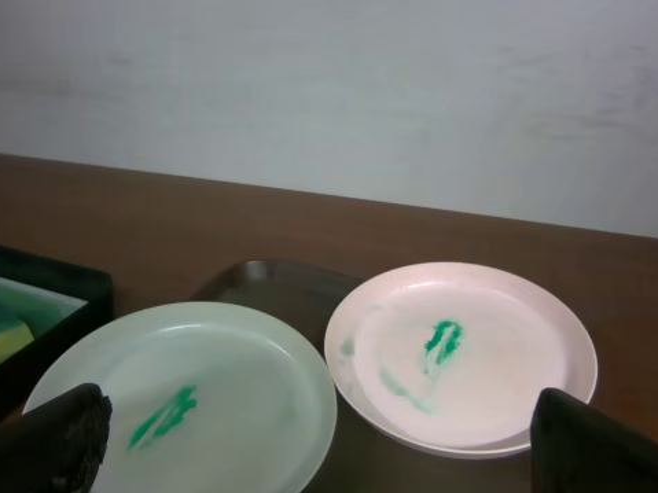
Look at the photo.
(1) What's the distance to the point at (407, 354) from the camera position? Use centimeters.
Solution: 34.2 centimeters
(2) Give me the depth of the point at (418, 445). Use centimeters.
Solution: 27.4 centimeters
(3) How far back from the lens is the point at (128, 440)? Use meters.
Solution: 0.267 meters
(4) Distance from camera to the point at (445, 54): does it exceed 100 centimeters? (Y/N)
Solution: N
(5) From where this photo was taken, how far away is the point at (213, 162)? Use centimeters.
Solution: 69.2 centimeters
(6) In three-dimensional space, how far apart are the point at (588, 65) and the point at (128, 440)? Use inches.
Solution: 22.6 inches
